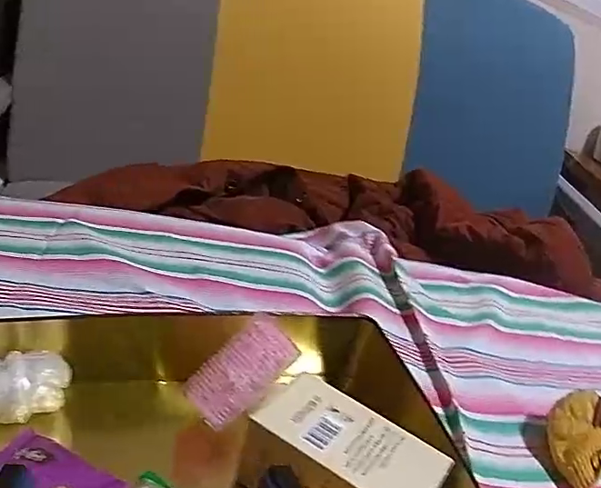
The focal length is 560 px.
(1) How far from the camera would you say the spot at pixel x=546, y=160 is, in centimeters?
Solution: 116.1 cm
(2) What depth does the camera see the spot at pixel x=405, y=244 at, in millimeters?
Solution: 880 mm
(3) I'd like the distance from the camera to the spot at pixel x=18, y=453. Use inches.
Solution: 9.6 in
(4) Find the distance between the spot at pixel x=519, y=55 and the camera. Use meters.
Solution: 1.107 m
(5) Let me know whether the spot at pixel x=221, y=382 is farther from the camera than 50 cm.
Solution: no
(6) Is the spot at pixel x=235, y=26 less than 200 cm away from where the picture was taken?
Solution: yes
